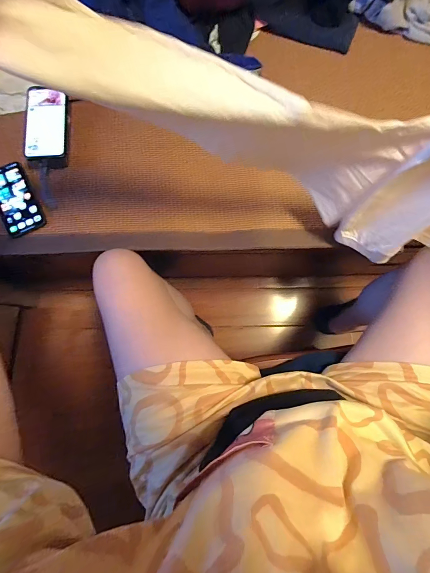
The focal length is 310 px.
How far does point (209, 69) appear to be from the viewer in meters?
0.297

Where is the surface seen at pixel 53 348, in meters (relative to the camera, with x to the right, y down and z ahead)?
(-0.573, 0.214, 1.172)

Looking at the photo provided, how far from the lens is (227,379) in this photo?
480 millimetres

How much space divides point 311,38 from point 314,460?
2.851 feet

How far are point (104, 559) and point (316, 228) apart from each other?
54.4 centimetres

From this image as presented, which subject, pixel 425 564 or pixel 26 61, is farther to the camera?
pixel 26 61

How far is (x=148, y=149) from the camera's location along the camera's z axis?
0.629 meters

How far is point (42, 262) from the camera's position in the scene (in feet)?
3.686

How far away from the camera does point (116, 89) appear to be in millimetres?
294

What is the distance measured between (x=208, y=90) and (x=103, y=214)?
0.418 meters

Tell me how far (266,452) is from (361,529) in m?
0.087

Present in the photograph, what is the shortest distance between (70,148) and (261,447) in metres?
0.640

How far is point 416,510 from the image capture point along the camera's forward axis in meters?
0.235

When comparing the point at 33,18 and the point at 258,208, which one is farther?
the point at 258,208

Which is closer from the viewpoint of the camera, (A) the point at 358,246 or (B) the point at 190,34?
(A) the point at 358,246

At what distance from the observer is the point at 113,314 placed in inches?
20.73

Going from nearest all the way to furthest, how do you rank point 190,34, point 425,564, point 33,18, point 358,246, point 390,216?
point 425,564 → point 33,18 → point 390,216 → point 358,246 → point 190,34

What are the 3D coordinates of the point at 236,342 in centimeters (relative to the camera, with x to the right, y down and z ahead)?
(7.8, 19.3, 109.6)

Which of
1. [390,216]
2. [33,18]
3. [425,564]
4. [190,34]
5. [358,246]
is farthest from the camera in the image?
[190,34]

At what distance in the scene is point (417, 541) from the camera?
0.708ft

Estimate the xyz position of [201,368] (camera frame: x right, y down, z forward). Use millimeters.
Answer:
(-19, 121, 479)

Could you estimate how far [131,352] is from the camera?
0.507 meters

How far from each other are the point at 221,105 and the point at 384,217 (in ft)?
1.072
